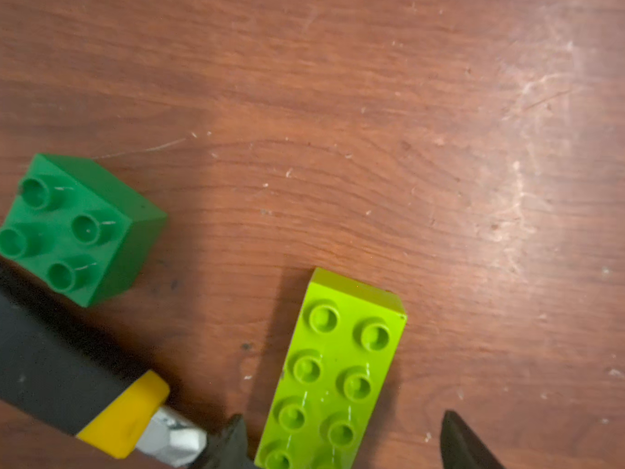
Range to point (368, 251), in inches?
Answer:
4.3 in
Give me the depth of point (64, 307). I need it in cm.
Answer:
12.6 cm
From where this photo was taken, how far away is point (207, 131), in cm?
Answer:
11.3 cm
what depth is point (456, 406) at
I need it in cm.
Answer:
11.4 cm
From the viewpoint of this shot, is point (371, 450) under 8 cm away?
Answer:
No
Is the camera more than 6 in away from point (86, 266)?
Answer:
No
